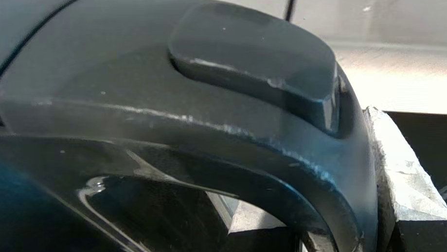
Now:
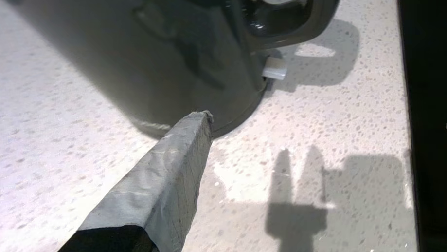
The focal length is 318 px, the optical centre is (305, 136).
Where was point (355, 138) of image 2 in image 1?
out of view
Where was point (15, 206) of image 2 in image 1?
out of view
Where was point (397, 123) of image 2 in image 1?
out of view
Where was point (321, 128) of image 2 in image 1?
out of view
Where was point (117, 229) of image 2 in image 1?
on the gripper
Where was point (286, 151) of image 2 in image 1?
out of view
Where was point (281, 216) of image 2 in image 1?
out of view
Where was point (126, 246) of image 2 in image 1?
on the gripper
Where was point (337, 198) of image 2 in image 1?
out of view
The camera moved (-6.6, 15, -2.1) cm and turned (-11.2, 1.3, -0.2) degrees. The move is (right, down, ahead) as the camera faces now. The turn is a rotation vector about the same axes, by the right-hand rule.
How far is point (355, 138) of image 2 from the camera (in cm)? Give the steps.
Match in image 1: out of view, so can't triangulate
Depth: about 28.7 cm
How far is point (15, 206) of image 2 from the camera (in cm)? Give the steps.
Match in image 1: out of view, so can't triangulate
Depth: about 24.6 cm
